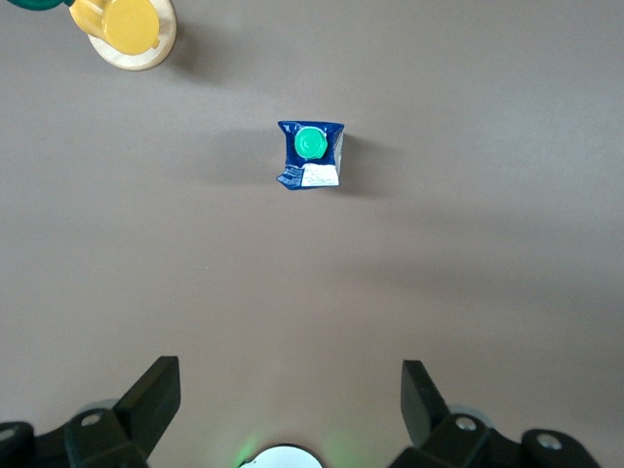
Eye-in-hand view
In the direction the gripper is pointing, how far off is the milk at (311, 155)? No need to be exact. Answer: 23 cm
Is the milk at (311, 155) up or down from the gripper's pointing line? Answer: up
